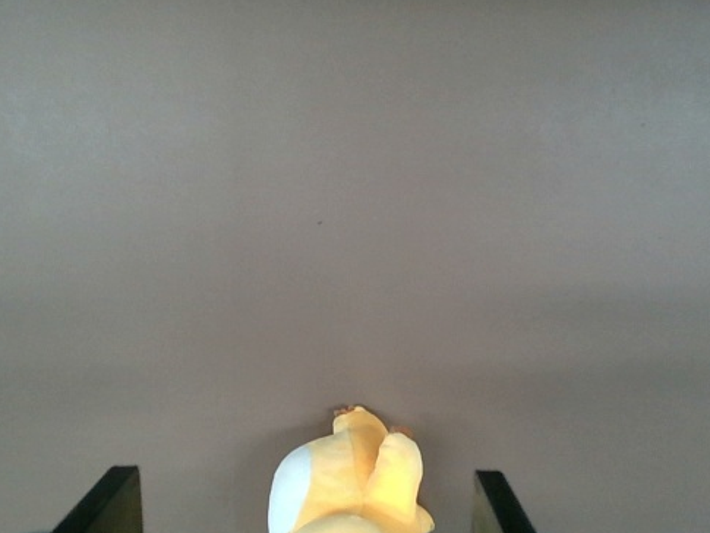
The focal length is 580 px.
So how far away from us is the point at (255, 489) in this picture?
Answer:
56.4 centimetres
Tell me the distance between the camera and the point at (195, 205).
Answer:
53.0 centimetres
Please report the distance between the lens and the point at (656, 284).
Answer:
53.6 centimetres
In this picture, how far from the camera is the point at (527, 451)?
Answer:
55.5 centimetres
How far away does the point at (417, 299) sit from the point where this was shot?
Answer:
53.7 centimetres
Please verify whether the lens is less than 20 centimetres from the point at (120, 440).
Answer:
No
